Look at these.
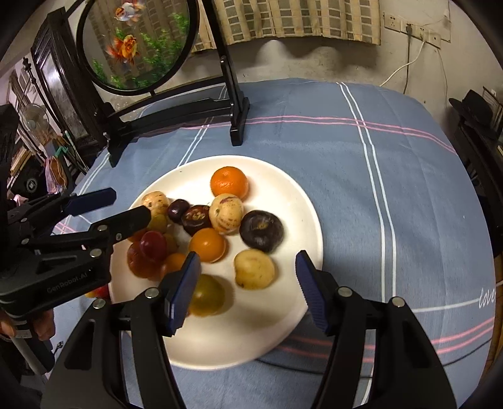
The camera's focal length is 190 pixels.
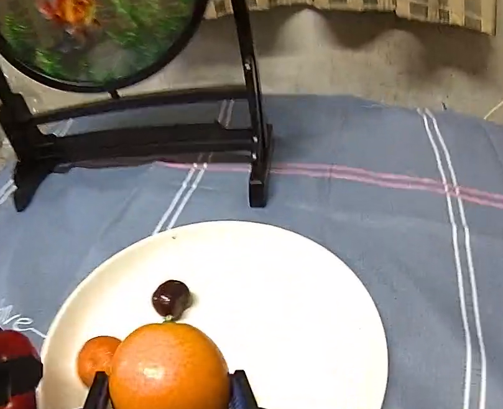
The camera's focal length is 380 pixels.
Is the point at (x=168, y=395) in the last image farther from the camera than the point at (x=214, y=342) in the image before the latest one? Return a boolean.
False
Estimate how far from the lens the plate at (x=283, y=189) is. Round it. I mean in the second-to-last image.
22 cm.
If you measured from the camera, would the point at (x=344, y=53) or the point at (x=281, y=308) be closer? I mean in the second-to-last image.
The point at (x=281, y=308).
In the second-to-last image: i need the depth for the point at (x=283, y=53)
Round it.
69 cm.
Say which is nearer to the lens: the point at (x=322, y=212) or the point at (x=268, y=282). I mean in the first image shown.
The point at (x=268, y=282).
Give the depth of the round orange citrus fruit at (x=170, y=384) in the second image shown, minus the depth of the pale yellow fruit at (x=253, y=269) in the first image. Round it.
-6 cm.
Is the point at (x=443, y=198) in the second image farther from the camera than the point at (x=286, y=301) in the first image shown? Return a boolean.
True
